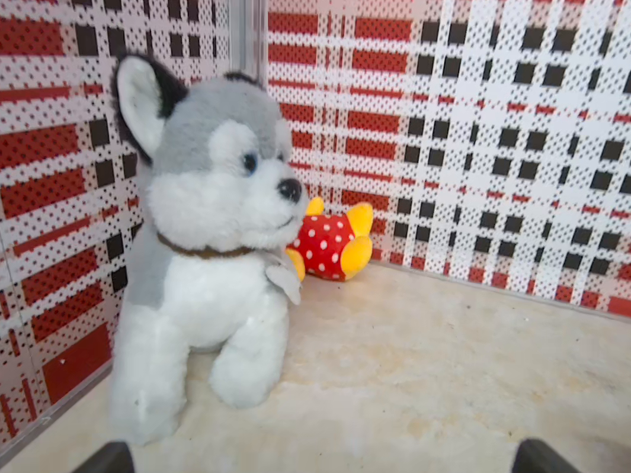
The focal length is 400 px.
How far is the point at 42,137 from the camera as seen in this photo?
30.2 cm

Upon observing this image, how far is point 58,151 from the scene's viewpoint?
0.317 meters

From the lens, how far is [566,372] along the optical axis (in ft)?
1.209

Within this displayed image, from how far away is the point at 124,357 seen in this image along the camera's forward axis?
0.279 metres

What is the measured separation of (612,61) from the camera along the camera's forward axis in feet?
1.377

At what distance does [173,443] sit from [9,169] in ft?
0.701

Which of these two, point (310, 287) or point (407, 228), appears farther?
point (407, 228)

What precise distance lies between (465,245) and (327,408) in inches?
12.87

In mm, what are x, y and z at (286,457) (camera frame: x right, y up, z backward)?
(-19, -141, -274)

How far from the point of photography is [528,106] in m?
0.460

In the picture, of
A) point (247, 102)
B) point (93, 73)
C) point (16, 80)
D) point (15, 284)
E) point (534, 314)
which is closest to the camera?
point (247, 102)

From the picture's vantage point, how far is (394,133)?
522 millimetres

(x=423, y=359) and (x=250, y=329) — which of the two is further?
(x=423, y=359)

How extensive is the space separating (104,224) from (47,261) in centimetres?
6.0

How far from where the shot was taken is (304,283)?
47.8 centimetres

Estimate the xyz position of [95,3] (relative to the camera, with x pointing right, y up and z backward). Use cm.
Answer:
(-17.7, 17.5, -32.3)

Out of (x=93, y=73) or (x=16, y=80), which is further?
(x=93, y=73)

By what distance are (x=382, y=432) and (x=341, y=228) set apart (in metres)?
0.230

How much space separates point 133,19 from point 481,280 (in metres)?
0.503

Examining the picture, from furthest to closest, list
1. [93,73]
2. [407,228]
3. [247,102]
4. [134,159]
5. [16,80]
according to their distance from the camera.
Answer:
1. [407,228]
2. [134,159]
3. [93,73]
4. [16,80]
5. [247,102]

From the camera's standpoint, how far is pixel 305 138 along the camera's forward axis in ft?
1.838

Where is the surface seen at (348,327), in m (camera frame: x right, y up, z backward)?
(0.034, -0.087, -0.409)

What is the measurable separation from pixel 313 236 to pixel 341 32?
241mm
